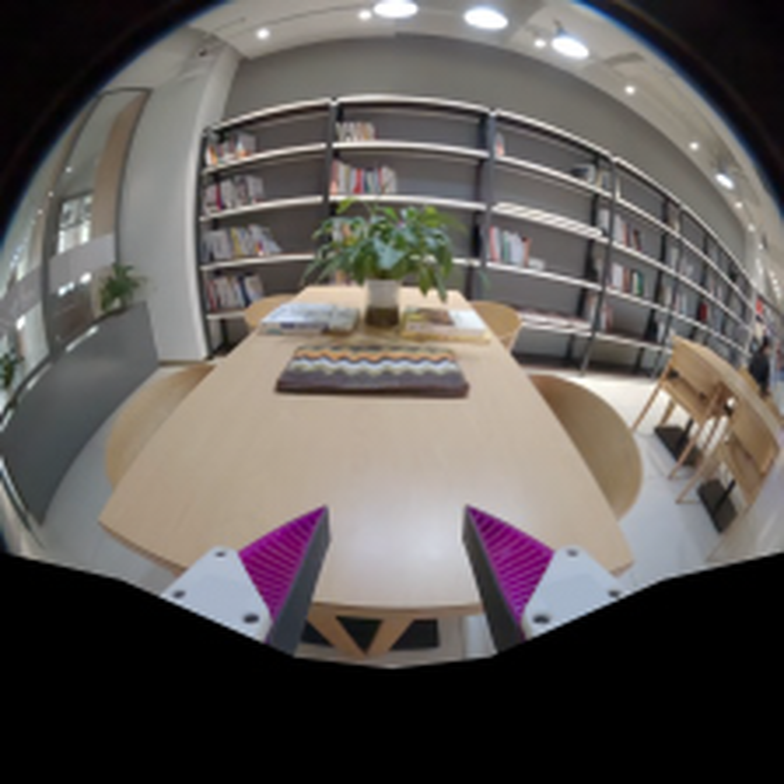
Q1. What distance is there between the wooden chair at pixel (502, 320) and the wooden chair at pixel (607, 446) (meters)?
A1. 0.800m

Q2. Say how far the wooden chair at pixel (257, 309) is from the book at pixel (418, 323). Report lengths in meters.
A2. 0.680m

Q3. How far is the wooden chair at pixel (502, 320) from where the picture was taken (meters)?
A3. 1.194m

